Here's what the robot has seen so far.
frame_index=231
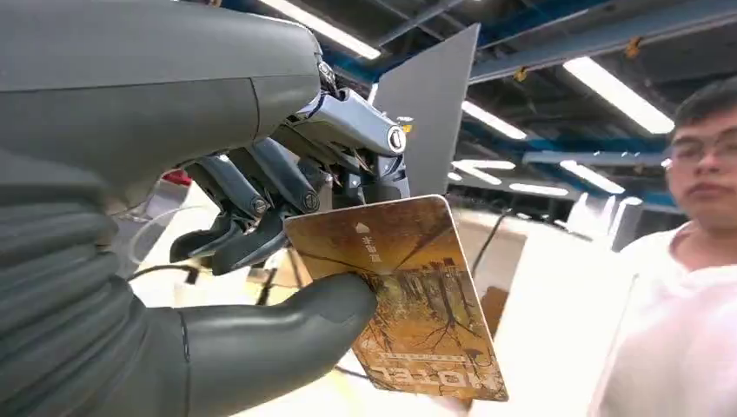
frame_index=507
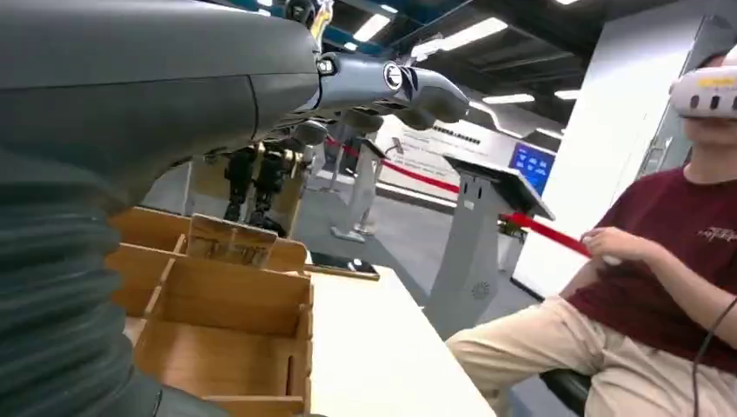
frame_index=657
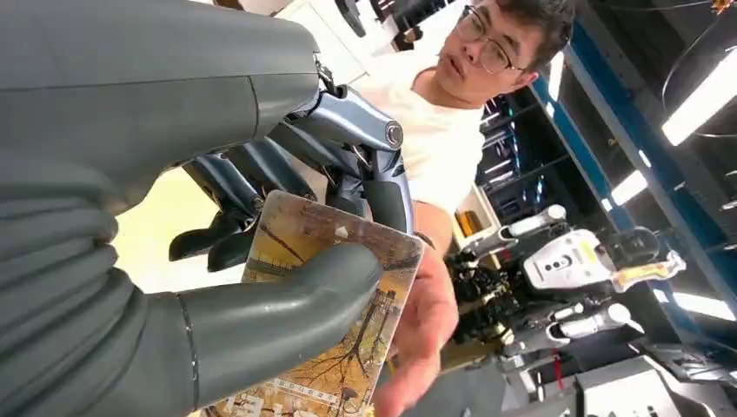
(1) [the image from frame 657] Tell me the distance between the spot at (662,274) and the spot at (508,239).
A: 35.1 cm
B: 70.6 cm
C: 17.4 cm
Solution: B
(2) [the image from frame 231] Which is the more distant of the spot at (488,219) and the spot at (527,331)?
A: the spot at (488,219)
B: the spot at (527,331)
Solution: A
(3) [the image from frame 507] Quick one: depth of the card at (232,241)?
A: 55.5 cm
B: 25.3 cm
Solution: B
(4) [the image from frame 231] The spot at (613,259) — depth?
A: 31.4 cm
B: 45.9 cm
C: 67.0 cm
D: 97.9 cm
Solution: B
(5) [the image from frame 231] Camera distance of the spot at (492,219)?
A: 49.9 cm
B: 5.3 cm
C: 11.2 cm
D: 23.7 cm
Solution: A
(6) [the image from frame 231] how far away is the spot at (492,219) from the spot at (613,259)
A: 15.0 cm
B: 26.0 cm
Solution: A
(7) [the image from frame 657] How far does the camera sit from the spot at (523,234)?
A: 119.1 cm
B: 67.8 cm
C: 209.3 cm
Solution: C
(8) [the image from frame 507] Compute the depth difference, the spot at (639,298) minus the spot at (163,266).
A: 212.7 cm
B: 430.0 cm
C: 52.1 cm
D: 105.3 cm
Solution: C
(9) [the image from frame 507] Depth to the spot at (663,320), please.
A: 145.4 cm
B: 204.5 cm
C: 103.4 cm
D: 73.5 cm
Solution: D
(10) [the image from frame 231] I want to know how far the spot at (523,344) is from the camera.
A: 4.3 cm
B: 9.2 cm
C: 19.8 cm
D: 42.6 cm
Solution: D
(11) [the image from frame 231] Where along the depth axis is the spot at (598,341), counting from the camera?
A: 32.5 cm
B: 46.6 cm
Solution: B
